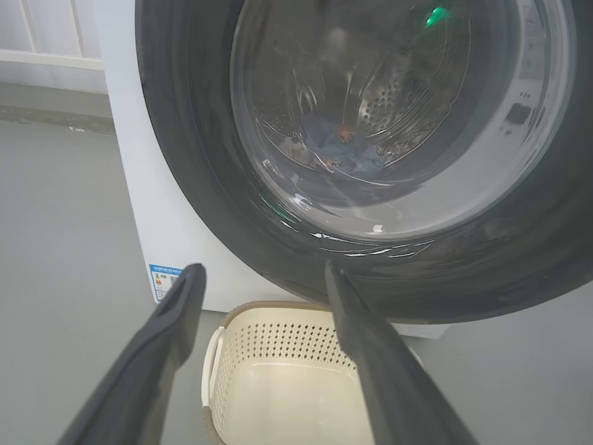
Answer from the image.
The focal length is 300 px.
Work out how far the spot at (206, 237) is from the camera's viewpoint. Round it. The spot at (206, 237) has a depth from the camera of 42 centimetres.
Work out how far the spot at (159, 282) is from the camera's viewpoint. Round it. The spot at (159, 282) has a depth from the camera of 47 centimetres.
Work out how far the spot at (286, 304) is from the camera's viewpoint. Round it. The spot at (286, 304) has a depth from the camera of 46 centimetres.
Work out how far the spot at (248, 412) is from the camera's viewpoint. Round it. The spot at (248, 412) has a depth from the camera of 47 centimetres.
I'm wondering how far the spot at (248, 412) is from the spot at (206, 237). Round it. A string stretched from the spot at (206, 237) to the spot at (248, 412) would measure 28 centimetres.
